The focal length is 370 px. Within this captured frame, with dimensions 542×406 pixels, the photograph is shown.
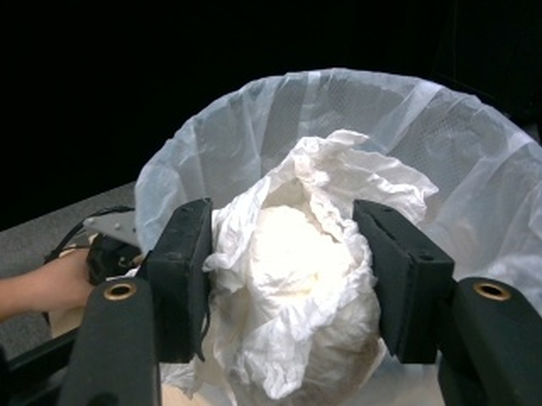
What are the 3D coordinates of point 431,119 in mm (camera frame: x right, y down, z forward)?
(115, -61, 271)

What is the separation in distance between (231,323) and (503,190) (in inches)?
8.05

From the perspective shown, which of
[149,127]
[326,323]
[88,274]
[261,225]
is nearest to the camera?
[326,323]

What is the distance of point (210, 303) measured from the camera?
9.2cm

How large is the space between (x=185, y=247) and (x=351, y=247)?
1.59 inches

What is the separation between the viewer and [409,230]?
0.085 metres

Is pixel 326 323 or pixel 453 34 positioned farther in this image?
pixel 453 34

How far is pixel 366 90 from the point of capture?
28.6 cm

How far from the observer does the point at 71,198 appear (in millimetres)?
1371

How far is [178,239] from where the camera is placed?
8.0 cm

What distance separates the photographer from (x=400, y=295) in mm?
77

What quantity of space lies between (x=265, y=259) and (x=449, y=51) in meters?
1.700

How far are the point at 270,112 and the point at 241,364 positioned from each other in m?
0.239

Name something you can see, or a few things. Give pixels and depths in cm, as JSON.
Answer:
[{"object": "crumpled white paper wad", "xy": [298, 279], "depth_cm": 8.7}, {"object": "lined bin", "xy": [485, 195], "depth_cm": 24.0}]

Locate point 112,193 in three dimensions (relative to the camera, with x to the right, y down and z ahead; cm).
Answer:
(-67.7, -4.0, 153.4)

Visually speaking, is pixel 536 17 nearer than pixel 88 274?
No

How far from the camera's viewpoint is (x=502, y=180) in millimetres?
227

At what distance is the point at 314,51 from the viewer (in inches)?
59.25
